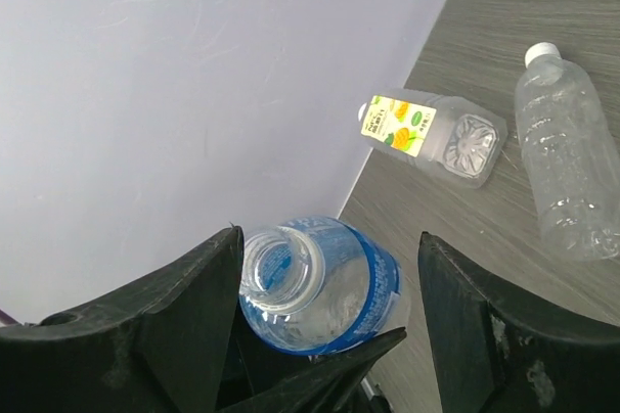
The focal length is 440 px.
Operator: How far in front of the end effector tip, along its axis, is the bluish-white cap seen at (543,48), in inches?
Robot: About 10.9 in.
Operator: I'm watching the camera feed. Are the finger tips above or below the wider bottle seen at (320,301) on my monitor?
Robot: The finger tips appear above the wider bottle seen at (320,301) in the shot.
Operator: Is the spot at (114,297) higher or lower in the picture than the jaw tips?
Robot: In the picture, the spot at (114,297) appears lower than the jaw tips.
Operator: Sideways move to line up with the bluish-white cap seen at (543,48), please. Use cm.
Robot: Roughly 19.2 cm right for the bluish-white cap seen at (543,48).
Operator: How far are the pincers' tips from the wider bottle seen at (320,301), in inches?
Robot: That's about 1.7 in.
